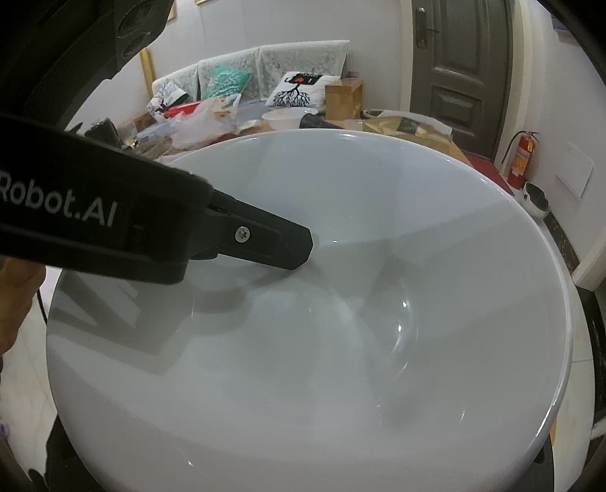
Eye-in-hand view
Question: Determine whether the spot at pixel (139, 114) is positioned at a distance of less than 860 millimeters from the camera. (Y/N)
Answer: N.

Question: Please identify which of the spot at pixel (369, 130) and the spot at pixel (438, 87) is nearest the camera.
Answer: The spot at pixel (369, 130) sits closer.

Question: Calculate the distance from the spot at pixel (388, 76) to the spot at pixel (369, 130). (Unit: millimeters)
Answer: The distance is about 1441 millimeters.

Question: Which sits closer to the camera, the spot at pixel (166, 105) or the spot at pixel (375, 257), in this frame?
Answer: The nearer one is the spot at pixel (375, 257).

Question: Say the depth of the spot at pixel (388, 76). (Unit: millimeters)
Answer: 1185 millimeters.

Question: Along the viewing direction, how far away is the spot at pixel (342, 61)? (Unit: millimeters)
Answer: It's roughly 1100 millimeters from the lens.

Question: What's the distance between the spot at pixel (375, 257) and the spot at pixel (342, 61)? (Unit: millimeters)
Answer: Straight line: 1640 millimeters.

